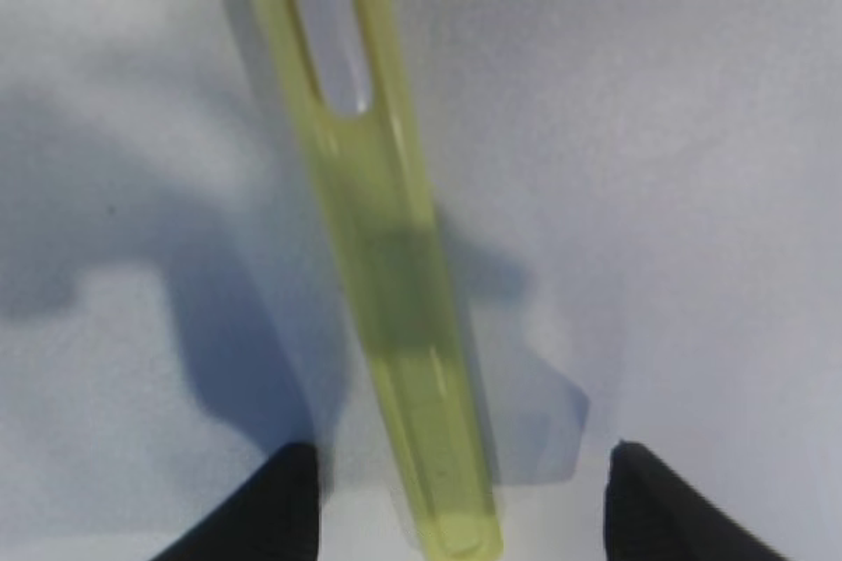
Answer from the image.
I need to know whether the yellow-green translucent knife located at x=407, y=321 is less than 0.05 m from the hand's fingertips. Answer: yes
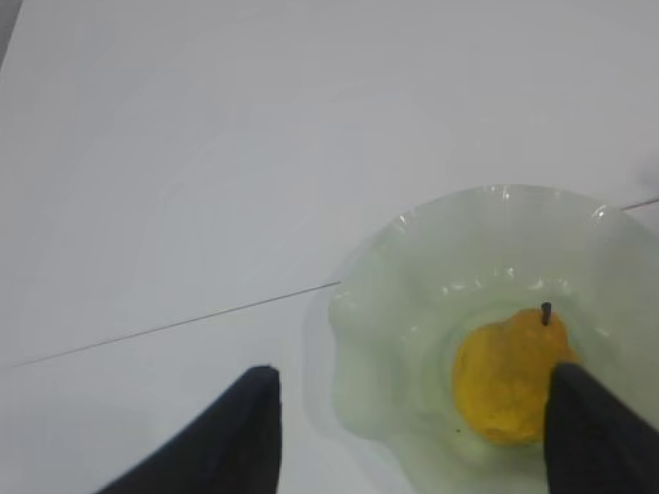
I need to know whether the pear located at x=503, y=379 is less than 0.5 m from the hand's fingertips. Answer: yes
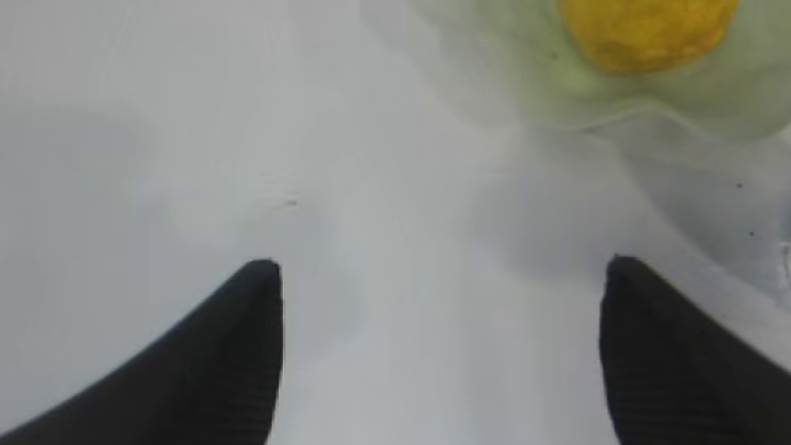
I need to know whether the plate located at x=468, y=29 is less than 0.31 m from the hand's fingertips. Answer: yes
